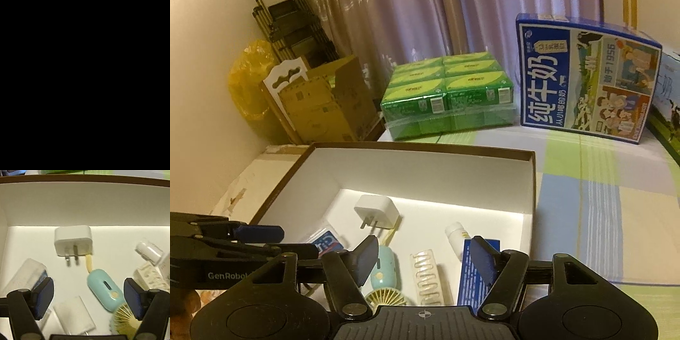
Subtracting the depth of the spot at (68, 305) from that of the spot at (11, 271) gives 43 mm.
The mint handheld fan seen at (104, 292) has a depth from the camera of 273 mm.
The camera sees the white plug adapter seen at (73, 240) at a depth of 293 mm.
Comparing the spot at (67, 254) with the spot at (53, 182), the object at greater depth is the spot at (67, 254).
